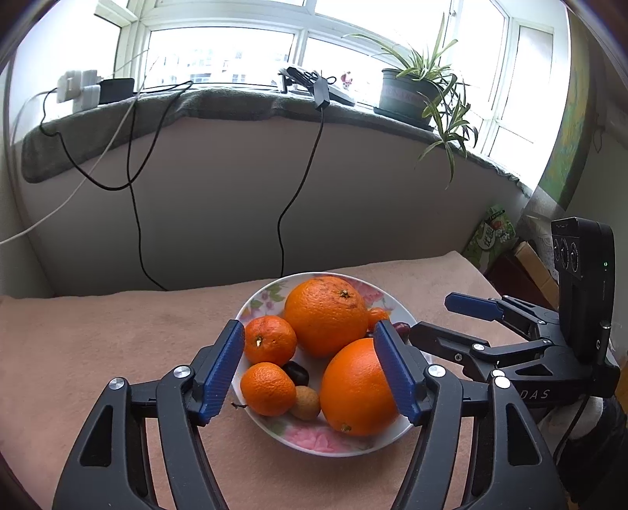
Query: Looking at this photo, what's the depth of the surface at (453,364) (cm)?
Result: 22.1
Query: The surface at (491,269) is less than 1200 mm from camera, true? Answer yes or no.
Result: Yes
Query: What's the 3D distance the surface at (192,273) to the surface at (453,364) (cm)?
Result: 41.5
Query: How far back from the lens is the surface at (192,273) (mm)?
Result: 385
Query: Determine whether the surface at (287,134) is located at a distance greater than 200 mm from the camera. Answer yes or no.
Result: Yes
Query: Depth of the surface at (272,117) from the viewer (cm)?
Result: 28.1
